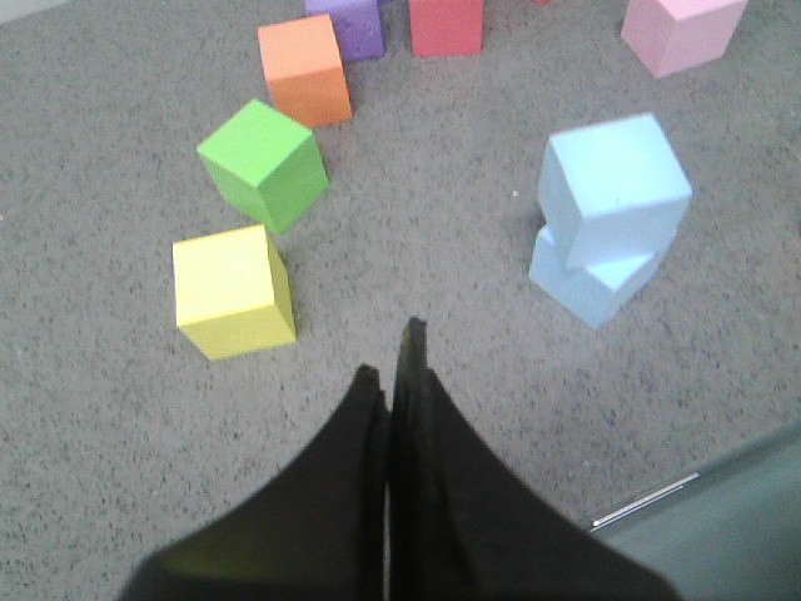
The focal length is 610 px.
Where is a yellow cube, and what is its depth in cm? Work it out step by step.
Pixel: (232, 282)
Endpoints: (218, 234), (243, 352)
Size in pixels = √((243 - 218)² + (352 - 234)²) = 121 px
Actual size ≈ 8.1 cm
Distance from the camera = focal length × actual size / size in pixels = 610 × 8.1 / 121 = 40.8 cm
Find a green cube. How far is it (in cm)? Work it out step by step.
Pixel: (263, 159)
Endpoints: (226, 122), (308, 205)
Size in pixels = √((308 - 226)² + (205 - 122)²) = 117 px
Actual size ≈ 8.3 cm
Distance from the camera = focal length × actual size / size in pixels = 610 × 8.3 / 117 = 43.3 cm
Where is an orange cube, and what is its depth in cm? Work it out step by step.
Pixel: (304, 74)
Endpoints: (267, 81), (342, 65)
Size in pixels = √((342 - 267)² + (81 - 65)²) = 77 px
Actual size ≈ 5.8 cm
Distance from the camera = focal length × actual size / size in pixels = 610 × 5.8 / 77 = 45.9 cm
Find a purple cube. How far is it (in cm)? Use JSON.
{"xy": [348, 24], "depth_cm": 51.7}
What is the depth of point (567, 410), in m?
0.385
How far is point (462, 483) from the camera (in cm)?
7.8
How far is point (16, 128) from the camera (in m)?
0.553
